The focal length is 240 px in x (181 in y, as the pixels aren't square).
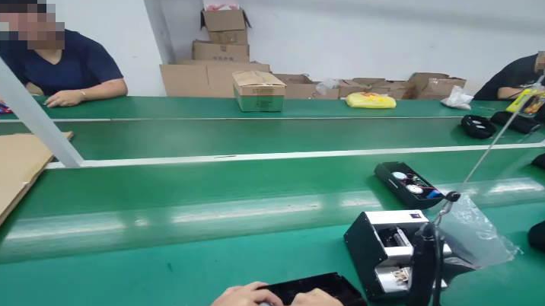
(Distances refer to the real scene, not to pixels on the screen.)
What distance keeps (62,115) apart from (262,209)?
1.247 meters

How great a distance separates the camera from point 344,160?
82.3cm

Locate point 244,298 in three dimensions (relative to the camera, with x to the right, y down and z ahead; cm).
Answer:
(-4.1, 27.5, 29.6)

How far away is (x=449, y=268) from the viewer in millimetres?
437

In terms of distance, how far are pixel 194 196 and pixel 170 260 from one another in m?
0.254

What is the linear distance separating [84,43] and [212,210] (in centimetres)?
134.8

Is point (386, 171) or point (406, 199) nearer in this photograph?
point (406, 199)

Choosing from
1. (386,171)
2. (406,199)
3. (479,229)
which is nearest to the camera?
(479,229)

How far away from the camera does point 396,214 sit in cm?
43.7

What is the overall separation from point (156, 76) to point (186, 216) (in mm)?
2283

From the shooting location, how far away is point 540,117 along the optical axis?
144.6cm

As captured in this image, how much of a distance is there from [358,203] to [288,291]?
0.382 m

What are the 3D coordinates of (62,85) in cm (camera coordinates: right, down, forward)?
(-105.0, -42.5, 138.6)

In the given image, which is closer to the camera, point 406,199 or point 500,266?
point 500,266

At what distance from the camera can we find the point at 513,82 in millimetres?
1871

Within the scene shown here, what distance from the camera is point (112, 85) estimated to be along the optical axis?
1378mm

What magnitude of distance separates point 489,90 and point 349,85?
1589mm

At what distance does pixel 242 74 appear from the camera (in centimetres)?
136.8

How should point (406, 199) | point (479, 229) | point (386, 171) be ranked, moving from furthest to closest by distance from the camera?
point (386, 171)
point (406, 199)
point (479, 229)

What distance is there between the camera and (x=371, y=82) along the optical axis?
3.573 metres

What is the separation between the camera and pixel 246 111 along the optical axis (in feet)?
4.269

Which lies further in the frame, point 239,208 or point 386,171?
point 386,171

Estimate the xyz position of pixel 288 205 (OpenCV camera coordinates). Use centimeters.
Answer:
(4.4, 19.6, 64.4)
